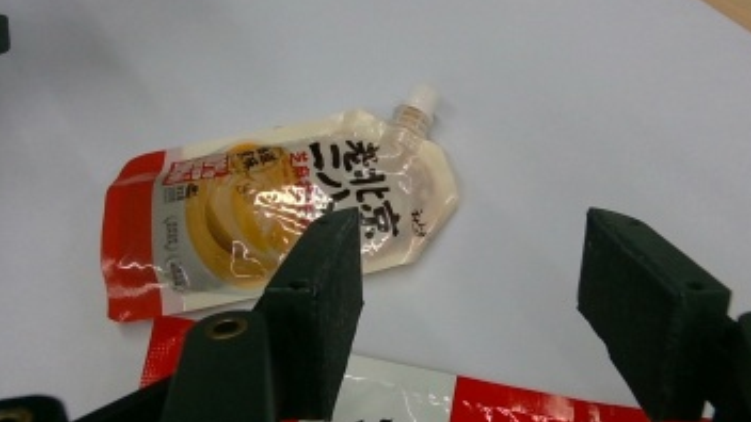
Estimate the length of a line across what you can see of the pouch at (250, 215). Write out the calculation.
Physical size ≈ 16.5 cm
Edge pixels: (101, 252), (452, 166)
Size in pixels = √((452 - 101)² + (252 - 166)²) = 361 px
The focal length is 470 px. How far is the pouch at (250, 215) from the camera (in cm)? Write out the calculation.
Distance from the camera = focal length · physical size / size in pixels = 470 · 16.5 / 361 = 21.5 cm
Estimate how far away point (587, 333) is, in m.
0.21
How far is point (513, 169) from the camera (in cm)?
24.7
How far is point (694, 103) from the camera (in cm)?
27.4
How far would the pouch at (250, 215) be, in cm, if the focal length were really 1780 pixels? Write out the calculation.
Distance from the camera = focal length · physical size / size in pixels = 1780 · 16.5 / 361 = 81.4 cm
